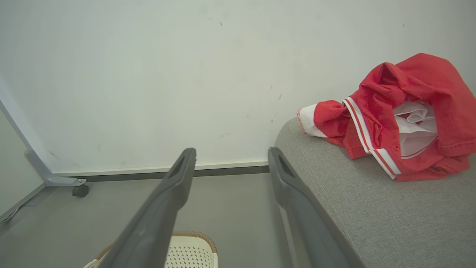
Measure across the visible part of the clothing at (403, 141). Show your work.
Real size ≈ 17.8 cm
Edge pixels: (367, 75), (424, 179)
Size in pixels = √((424 - 367)² + (179 - 75)²) = 119 px
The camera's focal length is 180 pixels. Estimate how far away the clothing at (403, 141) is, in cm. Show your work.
Distance = focal length · real size / size in pixels = 180 · 17.8 / 119 = 26.9 cm
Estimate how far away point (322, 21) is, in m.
0.519
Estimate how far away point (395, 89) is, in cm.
25.0
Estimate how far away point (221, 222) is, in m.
0.630
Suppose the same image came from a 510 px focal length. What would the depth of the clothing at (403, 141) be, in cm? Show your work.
Distance = focal length · real size / size in pixels = 510 · 17.8 / 119 = 76.3 cm
